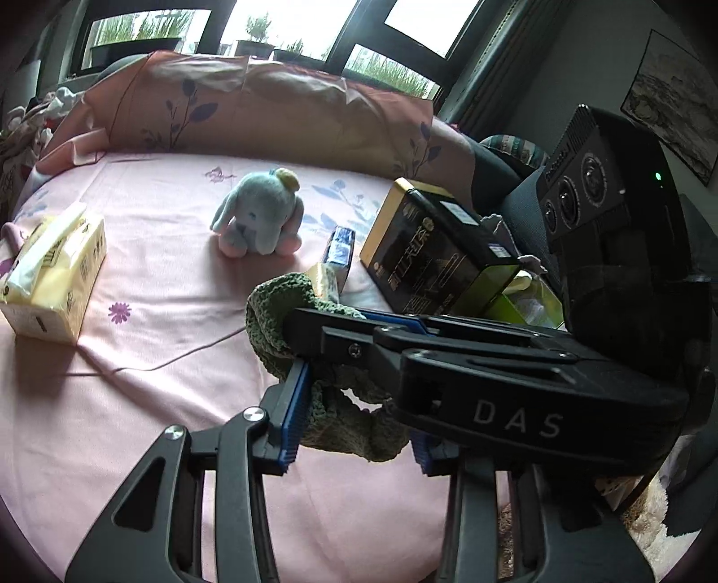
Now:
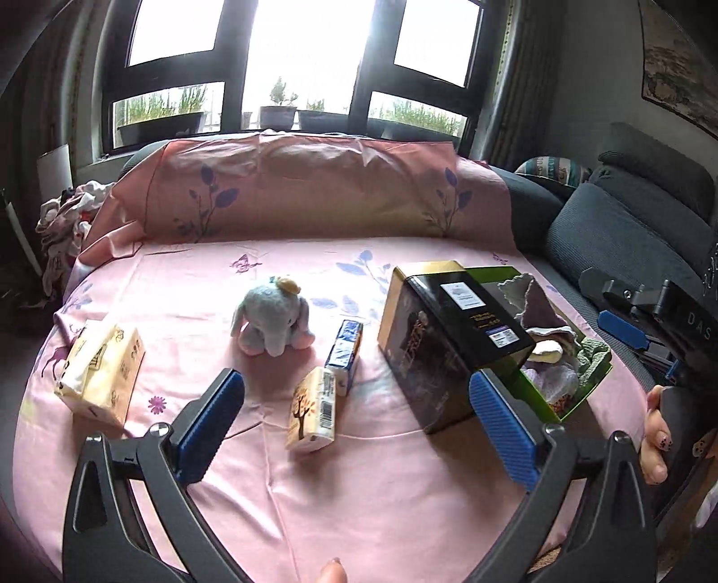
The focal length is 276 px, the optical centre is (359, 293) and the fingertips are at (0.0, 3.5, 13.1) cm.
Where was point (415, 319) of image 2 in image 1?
[416, 227]
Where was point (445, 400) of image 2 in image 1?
[447, 303]
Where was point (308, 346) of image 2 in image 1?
[291, 253]
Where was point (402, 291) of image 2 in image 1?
[403, 201]
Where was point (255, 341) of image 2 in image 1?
[239, 241]
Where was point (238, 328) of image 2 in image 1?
[225, 223]
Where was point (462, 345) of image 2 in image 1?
[469, 248]
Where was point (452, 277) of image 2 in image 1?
[446, 199]
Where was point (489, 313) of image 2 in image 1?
[484, 231]
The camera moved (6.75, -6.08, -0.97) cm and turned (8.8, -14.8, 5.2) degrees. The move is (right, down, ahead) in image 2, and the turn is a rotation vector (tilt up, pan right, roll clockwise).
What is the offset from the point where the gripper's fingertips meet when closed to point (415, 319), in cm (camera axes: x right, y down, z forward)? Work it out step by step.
In image 1: (416, 227)
Lens distortion: small
With the camera's turn undone = (416, 227) rotated by (-8.8, 14.8, -5.2) degrees = (489, 258)
Parallax in x = 489 - 415 = 74 px
Pixels from centre = 489 - 359 = 130 px
Depth = (focal length * move right - pixels from centre * move ahead) / parallax = (276 * 6.75 - 130 * (-0.97)) / 74 = (1863 - (-126.1)) / 74 = 1989.1 / 74 = 26.9 cm
Right of the camera = (x - centre x) * depth / focal length = (415 - 359) * 26.9 / 276 = 5.5 cm
Down from the camera = (y - centre y) * depth / focal length = (319 - 293) * 26.9 / 276 = 2.5 cm
Offset = (right, down, depth) - fingertips = (5.5, 2.5, 26.9) - (0.0, 3.5, 13.1) = (5.5, -1.0, 13.8) cm
Between the fingers? no
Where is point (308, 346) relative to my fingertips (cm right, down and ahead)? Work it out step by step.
In image 1: (291, 253)
Lens distortion: small
With the camera's turn undone = (291, 253) rotated by (-8.8, 14.8, -5.2) degrees = (363, 299)
Parallax in x = 363 - 308 = 55 px
Pixels from centre = 363 - 359 = 4 px
Depth = (focal length * move right - pixels from centre * move ahead) / parallax = (276 * 6.75 - 4 * (-0.97)) / 55 = (1863 - (-3.88)) / 55 = 1866.88 / 55 = 33.9 cm
Right of the camera ≈ -6.5 cm
Down from the camera ≈ 6.6 cm
Offset = (right, down, depth) - fingertips = (-6.5, 6.6, 33.9) - (0.0, 3.5, 13.1) = (-6.5, 3.1, 20.8) cm
Between the fingers? no
